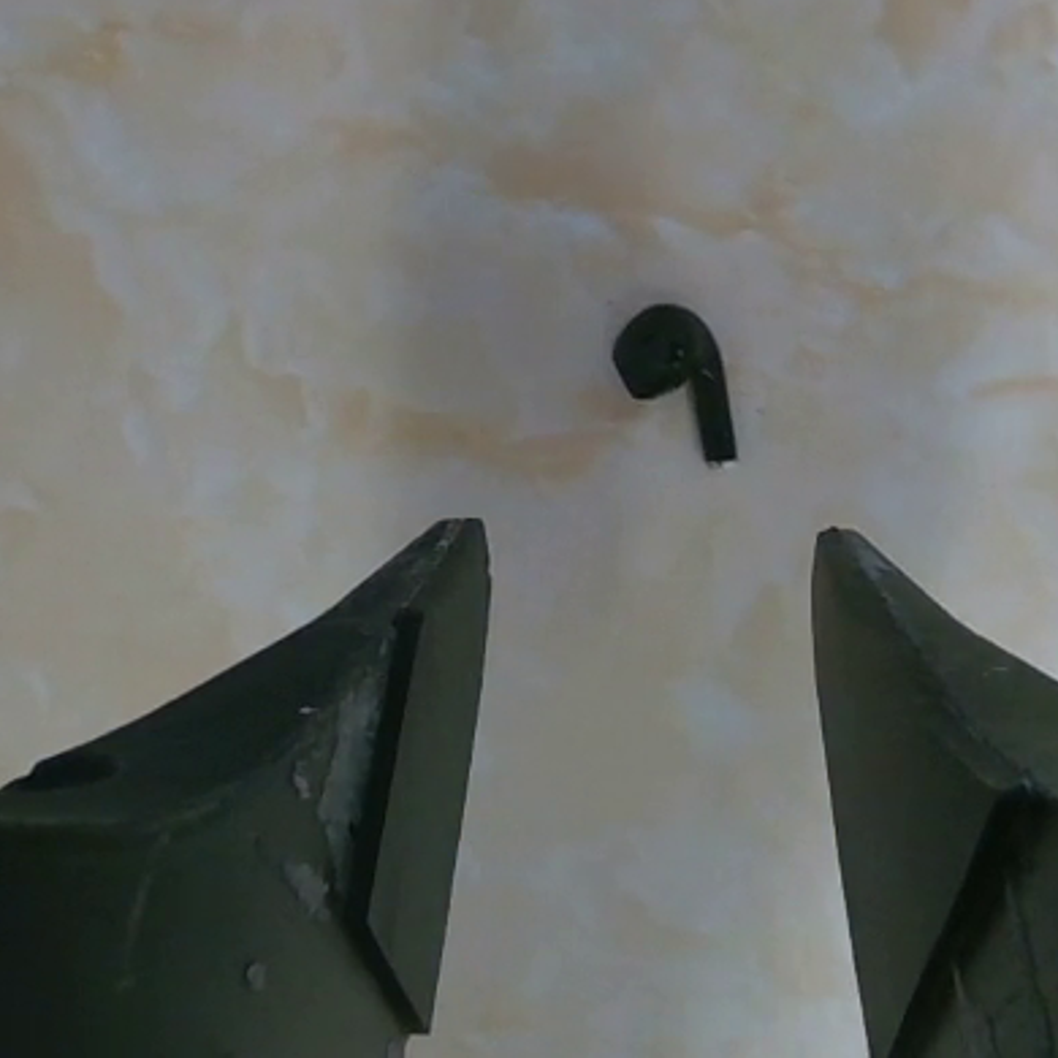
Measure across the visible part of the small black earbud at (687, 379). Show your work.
Actual span ≈ 2.6 cm
Opposite edges: (630, 322), (731, 423)
Span in the image = √((731 - 630)² + (423 - 322)²) = 143 px
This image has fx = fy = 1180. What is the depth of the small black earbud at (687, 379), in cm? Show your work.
Distance = focal length · actual span / span in the image = 1180 · 2.6 / 143 = 21.5 cm
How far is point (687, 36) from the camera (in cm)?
21.4
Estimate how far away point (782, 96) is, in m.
0.214
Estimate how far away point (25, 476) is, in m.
0.221
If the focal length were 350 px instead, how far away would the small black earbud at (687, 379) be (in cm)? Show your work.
Distance = focal length · actual span / span in the image = 350 · 2.6 / 143 = 6.4 cm
